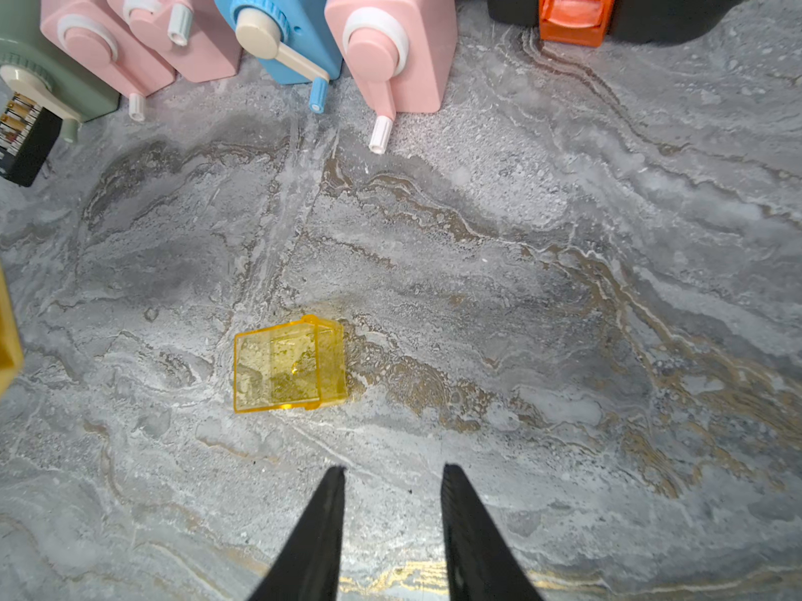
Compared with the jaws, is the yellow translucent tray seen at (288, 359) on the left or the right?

Left, that's it.

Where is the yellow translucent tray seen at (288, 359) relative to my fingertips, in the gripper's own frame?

It's 2.9 inches to the left, 1.9 inches down and 4.7 inches forward.

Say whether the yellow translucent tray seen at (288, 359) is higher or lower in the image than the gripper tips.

The yellow translucent tray seen at (288, 359) is higher in the image.

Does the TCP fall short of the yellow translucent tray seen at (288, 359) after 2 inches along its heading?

yes

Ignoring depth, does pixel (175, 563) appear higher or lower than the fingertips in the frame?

In the frame, pixel (175, 563) appears lower than the fingertips.

